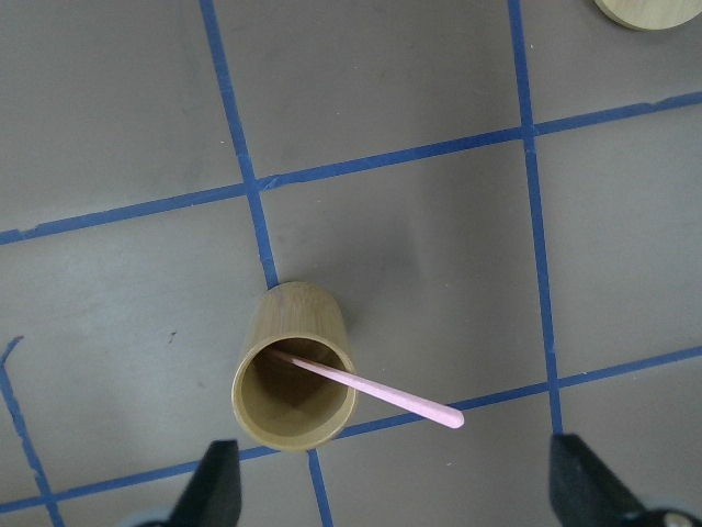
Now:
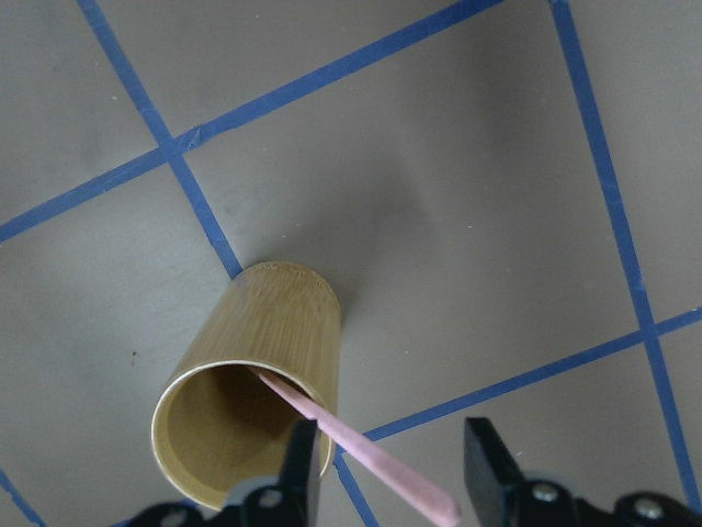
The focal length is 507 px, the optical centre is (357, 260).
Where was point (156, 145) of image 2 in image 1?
[241, 181]
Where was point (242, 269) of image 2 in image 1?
[279, 283]
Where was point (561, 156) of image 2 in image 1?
[515, 249]
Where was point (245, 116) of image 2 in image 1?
[311, 176]
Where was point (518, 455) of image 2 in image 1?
[447, 465]
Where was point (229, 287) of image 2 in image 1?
[269, 294]
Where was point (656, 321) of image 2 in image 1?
[559, 377]
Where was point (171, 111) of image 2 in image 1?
[260, 161]
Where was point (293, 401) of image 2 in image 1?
[330, 374]
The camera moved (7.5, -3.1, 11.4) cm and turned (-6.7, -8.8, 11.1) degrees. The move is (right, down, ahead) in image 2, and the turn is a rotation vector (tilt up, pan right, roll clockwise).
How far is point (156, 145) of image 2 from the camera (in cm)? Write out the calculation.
Match in image 1: (241, 181)
Lens distortion: small
Corrected for the turn = (241, 181) rotated by (6.7, 8.8, -11.1) degrees = (300, 138)
Parallax in x = 300 − 156 = 144 px
Pixels from centre = 300 − 357 = -57 px
Depth = (focal length × move right − pixels from centre × move ahead) ÷ parallax = (507 × 7.5 − (-57) × 11.4) ÷ 144 = (3802.5 − (-649.8)) ÷ 144 = 4452.3 ÷ 144 = 30.9 cm
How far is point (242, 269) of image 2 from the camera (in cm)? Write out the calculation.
Match in image 1: (279, 283)
Lens distortion: small
Corrected for the turn = (279, 283) rotated by (6.7, 8.8, -11.1) degrees = (357, 231)
Parallax in x = 357 − 242 = 115 px
Pixels from centre = 357 − 357 = 0 px
Depth = (focal length × move right − pixels from centre × move ahead) ÷ parallax = (507 × 7.5 − 0 × 11.4) ÷ 115 = (3802.5 − 0) ÷ 115 = 3802.5 ÷ 115 = 33.1 cm
